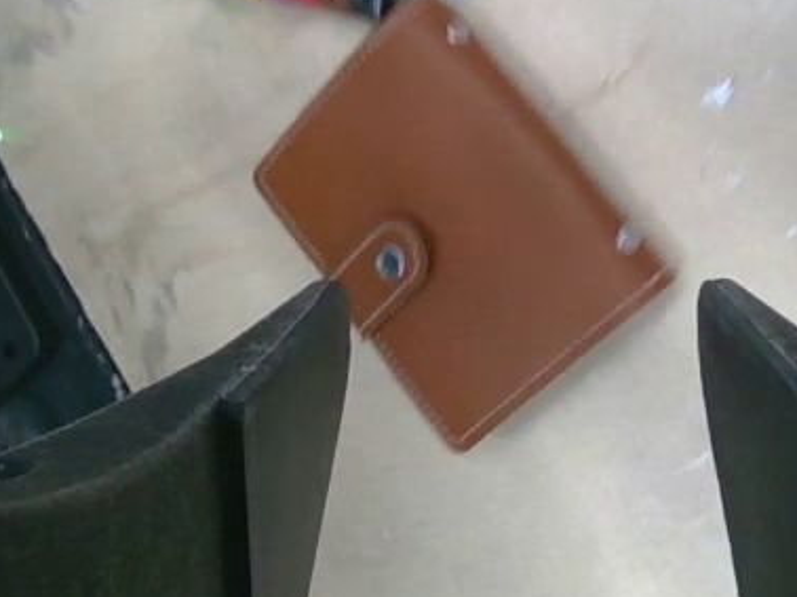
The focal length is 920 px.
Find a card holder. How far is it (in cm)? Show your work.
Location: (437, 199)
Edge pixels: (330, 80), (568, 366)
Size in the image = √((568 - 330)² + (366 - 80)²) = 372 px
Physical size ≈ 10.3 cm
Distance = focal length · physical size / size in the image = 920 · 10.3 / 372 = 25.5 cm
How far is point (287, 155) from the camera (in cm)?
26.6
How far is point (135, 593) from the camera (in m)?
0.07
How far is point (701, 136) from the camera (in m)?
0.24
